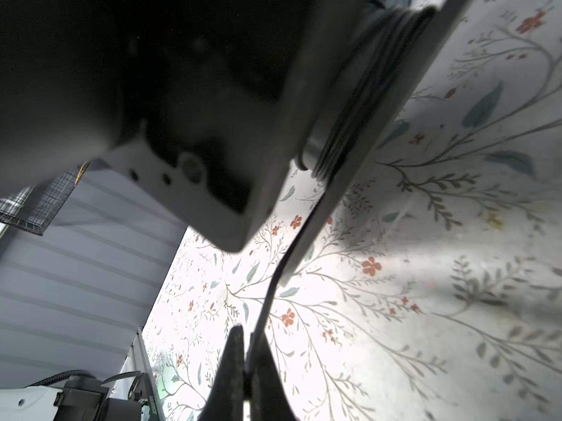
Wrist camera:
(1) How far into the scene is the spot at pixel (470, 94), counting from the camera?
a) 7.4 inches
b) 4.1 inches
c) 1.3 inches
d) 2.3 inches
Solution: a
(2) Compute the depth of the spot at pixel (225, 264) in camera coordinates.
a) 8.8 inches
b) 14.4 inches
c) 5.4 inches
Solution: b
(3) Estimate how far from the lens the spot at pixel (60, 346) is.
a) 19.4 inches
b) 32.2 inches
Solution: a
